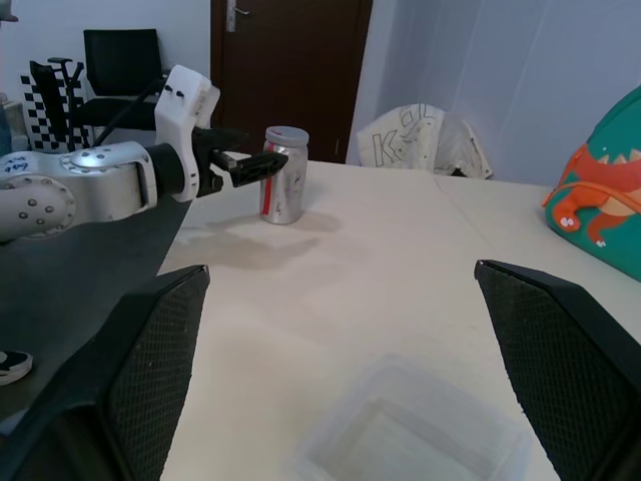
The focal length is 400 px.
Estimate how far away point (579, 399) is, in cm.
6.6
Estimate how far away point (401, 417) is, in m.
0.277
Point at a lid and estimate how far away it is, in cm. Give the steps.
Position in the image: (283, 135)
Edge pixels: (267, 133), (308, 139)
Apparent span = √((308 − 267)² + (139 − 133)²) = 41 px
True span ≈ 4.9 cm
Distance = focal length × true span ÷ apparent span = 400 × 4.9 ÷ 41 = 47.8 cm
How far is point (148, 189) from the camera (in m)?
0.355
